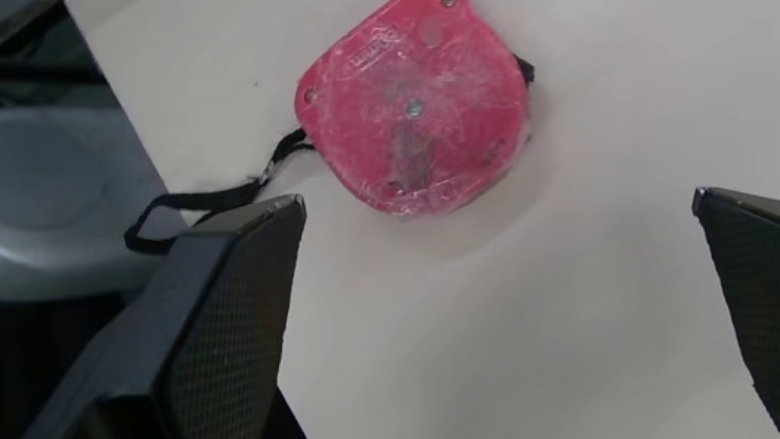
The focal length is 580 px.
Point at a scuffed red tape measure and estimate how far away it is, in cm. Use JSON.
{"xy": [414, 108], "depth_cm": 15.7}
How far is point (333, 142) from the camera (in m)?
0.159
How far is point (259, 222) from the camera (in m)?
0.082
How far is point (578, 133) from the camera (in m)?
0.165
